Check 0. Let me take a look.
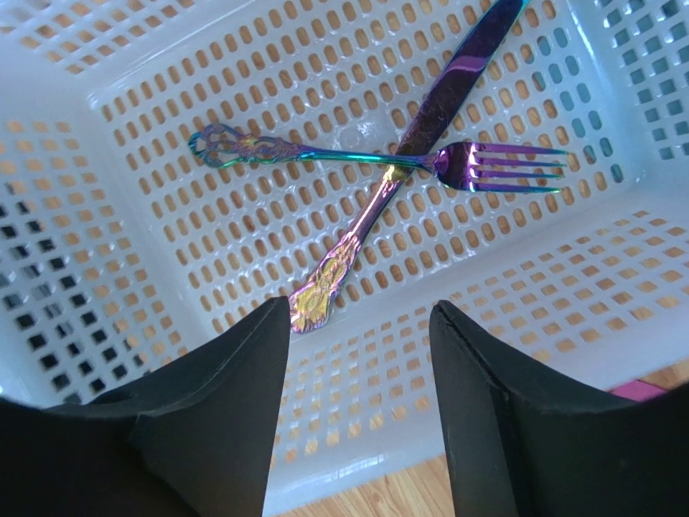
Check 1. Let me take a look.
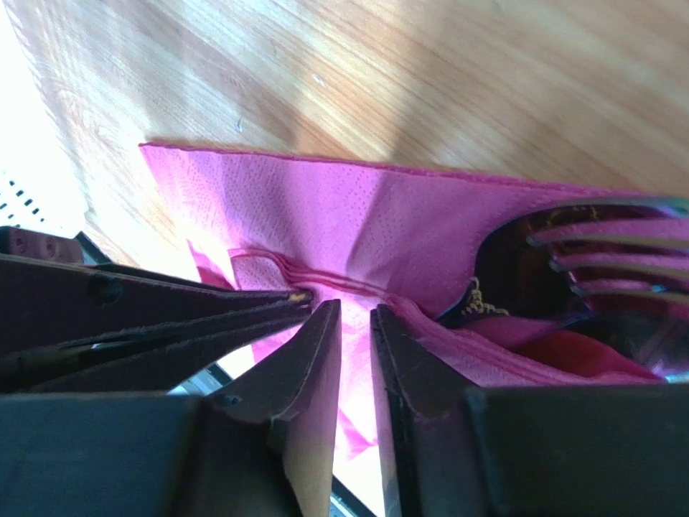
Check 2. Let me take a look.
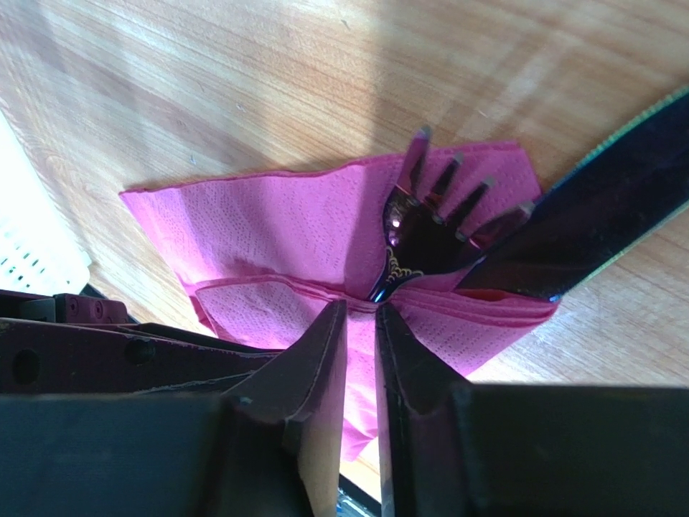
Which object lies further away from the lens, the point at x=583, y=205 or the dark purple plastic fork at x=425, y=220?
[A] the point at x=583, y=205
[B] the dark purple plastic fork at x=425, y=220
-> [B] the dark purple plastic fork at x=425, y=220
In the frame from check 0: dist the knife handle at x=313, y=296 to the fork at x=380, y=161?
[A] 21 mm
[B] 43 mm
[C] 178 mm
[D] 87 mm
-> [D] 87 mm
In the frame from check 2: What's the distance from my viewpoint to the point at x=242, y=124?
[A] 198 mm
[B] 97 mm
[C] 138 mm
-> [C] 138 mm
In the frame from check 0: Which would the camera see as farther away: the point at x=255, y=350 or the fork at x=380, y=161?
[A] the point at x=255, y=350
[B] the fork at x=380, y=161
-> [B] the fork at x=380, y=161
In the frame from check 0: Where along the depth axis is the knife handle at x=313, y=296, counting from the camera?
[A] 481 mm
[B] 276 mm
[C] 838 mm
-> [B] 276 mm
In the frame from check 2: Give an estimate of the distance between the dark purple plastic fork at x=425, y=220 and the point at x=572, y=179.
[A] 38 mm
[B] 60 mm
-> [A] 38 mm
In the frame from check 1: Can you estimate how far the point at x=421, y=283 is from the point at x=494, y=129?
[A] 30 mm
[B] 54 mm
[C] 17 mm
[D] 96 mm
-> [B] 54 mm
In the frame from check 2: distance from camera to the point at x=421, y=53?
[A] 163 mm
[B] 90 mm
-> [B] 90 mm
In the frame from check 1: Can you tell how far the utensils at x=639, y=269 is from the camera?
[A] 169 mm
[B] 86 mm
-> [B] 86 mm
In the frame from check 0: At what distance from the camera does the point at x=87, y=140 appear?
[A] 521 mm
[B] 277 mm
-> [B] 277 mm
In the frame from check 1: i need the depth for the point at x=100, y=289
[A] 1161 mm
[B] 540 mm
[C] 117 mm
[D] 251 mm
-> [C] 117 mm
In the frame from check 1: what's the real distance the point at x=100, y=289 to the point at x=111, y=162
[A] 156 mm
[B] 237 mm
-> [A] 156 mm
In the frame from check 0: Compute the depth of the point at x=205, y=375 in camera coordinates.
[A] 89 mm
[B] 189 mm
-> [A] 89 mm
